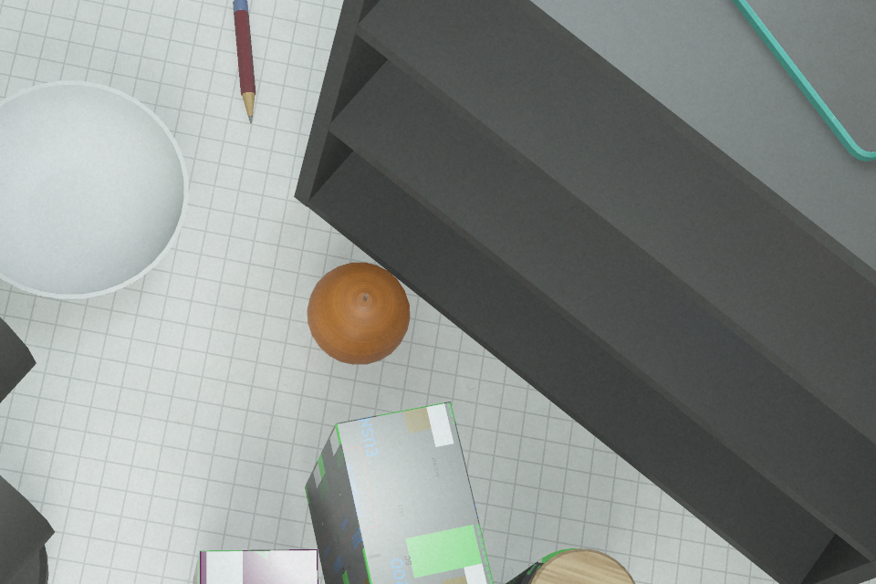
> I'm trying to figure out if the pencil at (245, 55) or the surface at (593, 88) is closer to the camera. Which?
the surface at (593, 88)
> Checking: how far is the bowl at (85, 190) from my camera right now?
1.21 m
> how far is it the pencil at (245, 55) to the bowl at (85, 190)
0.15 m
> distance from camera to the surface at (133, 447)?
1.17 m
